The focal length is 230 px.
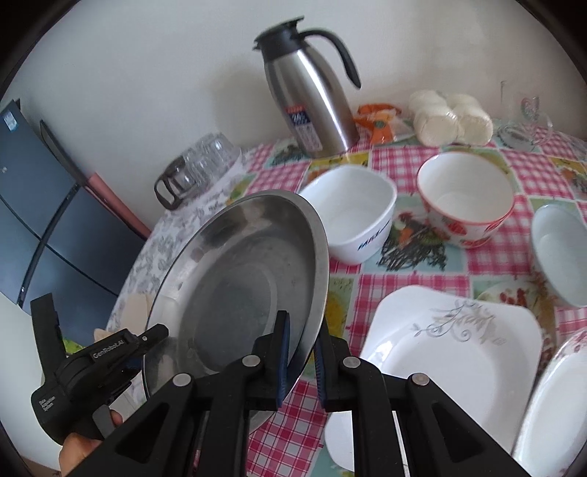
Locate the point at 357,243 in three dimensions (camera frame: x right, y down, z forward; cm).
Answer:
(5.5, -1.4, 20.2)

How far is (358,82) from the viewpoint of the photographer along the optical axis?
0.890ft

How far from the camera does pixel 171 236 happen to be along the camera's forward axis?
0.50m

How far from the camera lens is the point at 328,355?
8.5cm

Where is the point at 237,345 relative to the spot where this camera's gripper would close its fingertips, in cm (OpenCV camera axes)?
(-4.9, 3.2, 3.6)

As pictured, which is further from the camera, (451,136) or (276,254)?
(451,136)

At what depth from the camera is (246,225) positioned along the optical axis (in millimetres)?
223

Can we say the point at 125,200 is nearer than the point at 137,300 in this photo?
No

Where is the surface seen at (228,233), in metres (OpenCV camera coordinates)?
(-0.075, -0.027, 0.234)

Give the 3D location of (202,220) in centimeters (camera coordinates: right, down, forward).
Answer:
(-21.1, -8.5, 46.8)

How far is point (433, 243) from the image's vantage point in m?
0.22

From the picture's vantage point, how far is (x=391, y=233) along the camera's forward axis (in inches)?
9.94

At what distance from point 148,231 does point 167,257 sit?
1181 millimetres

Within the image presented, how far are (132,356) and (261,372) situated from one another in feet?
0.53

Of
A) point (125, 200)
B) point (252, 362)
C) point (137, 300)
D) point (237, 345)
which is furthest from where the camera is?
point (125, 200)

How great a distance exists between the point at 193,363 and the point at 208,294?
0.240ft

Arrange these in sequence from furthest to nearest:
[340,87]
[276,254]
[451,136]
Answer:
[340,87] → [451,136] → [276,254]

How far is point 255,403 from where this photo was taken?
0.07 metres

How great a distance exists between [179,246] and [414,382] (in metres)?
0.50

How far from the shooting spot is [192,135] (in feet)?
2.02

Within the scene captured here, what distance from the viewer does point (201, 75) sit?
1.378ft

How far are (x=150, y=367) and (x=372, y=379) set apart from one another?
0.745ft

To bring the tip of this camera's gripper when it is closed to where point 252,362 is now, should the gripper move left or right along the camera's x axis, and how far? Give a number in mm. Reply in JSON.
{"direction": "left", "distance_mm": 18}

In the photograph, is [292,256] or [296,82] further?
[296,82]

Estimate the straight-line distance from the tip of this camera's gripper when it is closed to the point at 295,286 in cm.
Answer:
3.4

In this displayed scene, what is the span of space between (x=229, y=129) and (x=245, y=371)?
0.69 metres

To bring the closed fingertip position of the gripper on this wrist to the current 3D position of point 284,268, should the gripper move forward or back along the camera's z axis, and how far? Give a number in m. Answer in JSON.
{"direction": "forward", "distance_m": 0.045}
